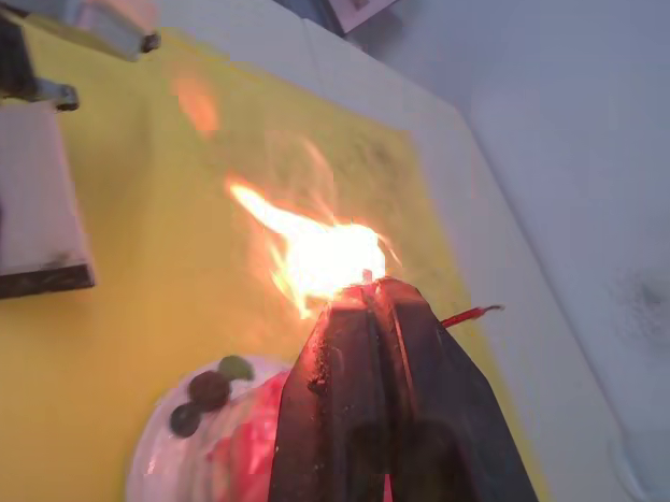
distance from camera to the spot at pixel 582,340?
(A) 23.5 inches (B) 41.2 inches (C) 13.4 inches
(A) 23.5 inches
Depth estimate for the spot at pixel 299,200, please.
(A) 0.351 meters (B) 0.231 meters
(A) 0.351 meters
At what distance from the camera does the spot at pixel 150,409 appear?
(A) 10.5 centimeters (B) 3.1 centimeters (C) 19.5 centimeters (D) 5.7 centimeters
(C) 19.5 centimeters
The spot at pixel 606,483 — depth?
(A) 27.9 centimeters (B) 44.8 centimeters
(B) 44.8 centimeters
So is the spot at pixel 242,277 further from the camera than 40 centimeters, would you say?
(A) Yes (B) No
(B) No
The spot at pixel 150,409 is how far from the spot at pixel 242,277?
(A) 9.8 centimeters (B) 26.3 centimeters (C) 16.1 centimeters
(A) 9.8 centimeters
